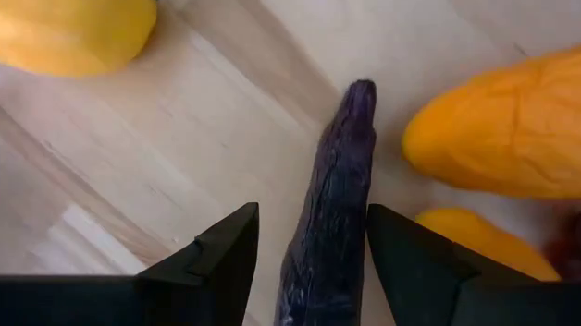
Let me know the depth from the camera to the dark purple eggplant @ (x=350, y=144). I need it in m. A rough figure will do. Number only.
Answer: 0.10
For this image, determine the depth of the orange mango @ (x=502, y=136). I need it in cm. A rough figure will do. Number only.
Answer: 8
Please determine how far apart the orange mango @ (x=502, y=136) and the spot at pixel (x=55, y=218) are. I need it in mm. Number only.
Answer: 178
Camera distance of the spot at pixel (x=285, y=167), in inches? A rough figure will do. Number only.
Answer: 5
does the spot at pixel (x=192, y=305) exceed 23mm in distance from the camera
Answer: Yes.
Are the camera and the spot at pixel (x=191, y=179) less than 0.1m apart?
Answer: No.
